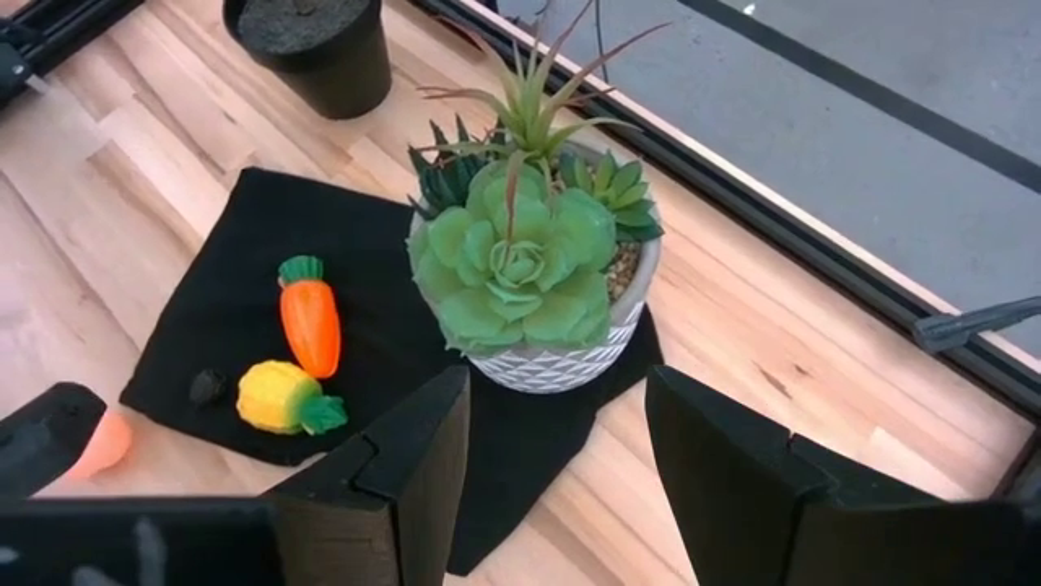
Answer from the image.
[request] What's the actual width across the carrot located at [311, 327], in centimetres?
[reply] Best guess: 4.0 centimetres.
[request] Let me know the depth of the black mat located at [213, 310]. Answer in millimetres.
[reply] 419 millimetres or so.
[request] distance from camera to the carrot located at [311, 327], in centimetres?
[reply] The carrot located at [311, 327] sits about 37.7 centimetres away.
